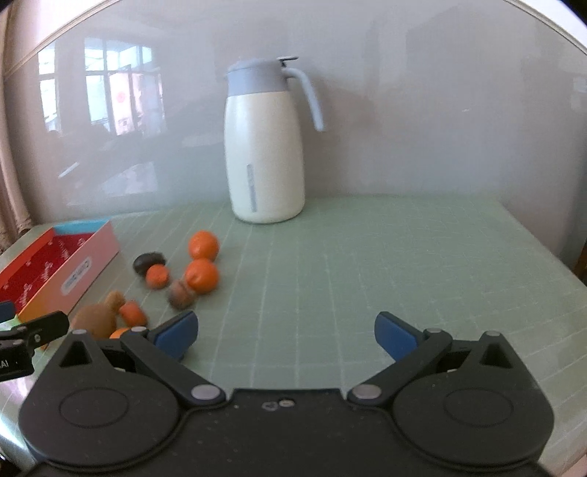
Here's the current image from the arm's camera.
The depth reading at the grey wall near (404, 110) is 45.8 centimeters.
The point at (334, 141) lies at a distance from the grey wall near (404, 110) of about 15.9 centimeters.
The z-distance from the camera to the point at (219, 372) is 21.8 centimeters.
